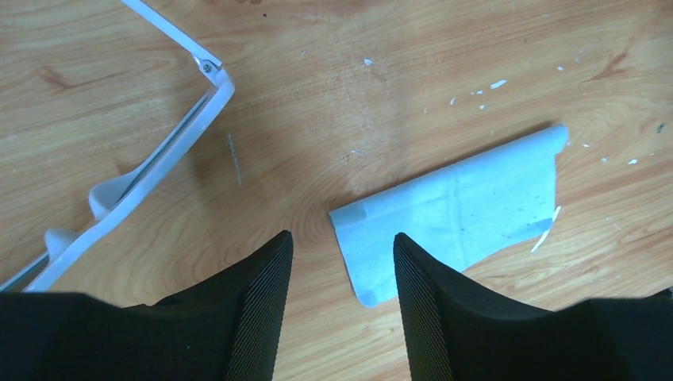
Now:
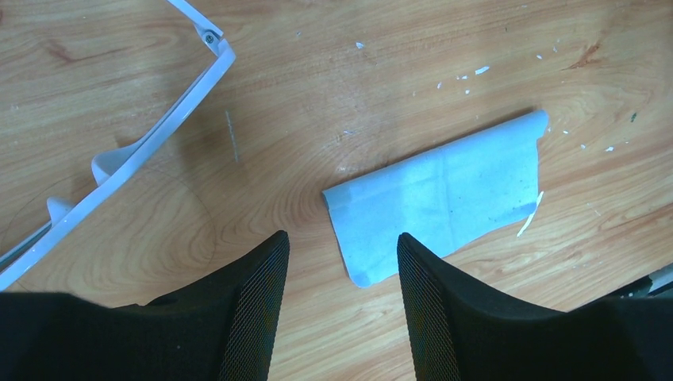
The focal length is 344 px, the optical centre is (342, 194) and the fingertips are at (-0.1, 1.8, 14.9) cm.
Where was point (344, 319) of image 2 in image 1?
[351, 337]
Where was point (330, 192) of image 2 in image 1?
[337, 212]
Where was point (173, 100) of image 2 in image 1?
[173, 124]
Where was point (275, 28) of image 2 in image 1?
[279, 47]
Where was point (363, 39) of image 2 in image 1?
[371, 55]
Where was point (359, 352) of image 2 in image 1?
[367, 368]
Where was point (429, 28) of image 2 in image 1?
[442, 41]
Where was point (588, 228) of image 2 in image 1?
[607, 242]
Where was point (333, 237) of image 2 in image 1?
[340, 257]
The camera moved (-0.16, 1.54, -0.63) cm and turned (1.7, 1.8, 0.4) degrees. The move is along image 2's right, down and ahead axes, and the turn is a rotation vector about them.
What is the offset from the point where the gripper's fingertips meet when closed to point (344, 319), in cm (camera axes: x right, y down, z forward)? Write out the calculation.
In image 1: (351, 337)
Lens distortion: small
With the camera's turn undone = (351, 337) rotated by (-1.7, -1.8, -0.4) degrees = (341, 349)
Parallax in y = 349 - 319 = 30 px
Pixels from centre = 349 - 194 = 155 px
Depth = (focal length * move down - pixels from centre * move ahead) / parallax = (344 * 1.54 - 155 * (-0.63)) / 30 = (529.76 - (-97.65)) / 30 = 627.41 / 30 = 20.9 cm
Right of the camera = (x - centre x) * depth / focal length = (344 - 342) * 20.9 / 344 = 0.1 cm
Down from the camera = (y - centre y) * depth / focal length = (319 - 194) * 20.9 / 344 = 7.6 cm
From the fingertips = (right, down, depth) - fingertips = (0.1, 7.6, 20.9) - (-0.1, 1.8, 14.9) = (0.2, 5.8, 6.0) cm
If I closed now, would that point be between the fingertips? no
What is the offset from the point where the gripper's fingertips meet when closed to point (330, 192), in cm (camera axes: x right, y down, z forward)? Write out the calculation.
In image 1: (337, 212)
Lens distortion: small
With the camera's turn undone = (337, 212) rotated by (-1.7, -1.8, -0.4) degrees = (326, 222)
Parallax in y = 222 - 192 = 30 px
Pixels from centre = 222 - 194 = 28 px
Depth = (focal length * move down - pixels from centre * move ahead) / parallax = (344 * 1.54 - 28 * (-0.63)) / 30 = (529.76 - (-17.64)) / 30 = 547.4 / 30 = 18.2 cm
Right of the camera = (x - centre x) * depth / focal length = (330 - 342) * 18.2 / 344 = -0.6 cm
Down from the camera = (y - centre y) * depth / focal length = (192 - 194) * 18.2 / 344 = -0.1 cm
From the fingertips = (right, down, depth) - fingertips = (-0.6, -0.1, 18.2) - (-0.1, 1.8, 14.9) = (-0.5, -1.9, 3.3) cm
If I closed now, would that point be between the fingertips? no
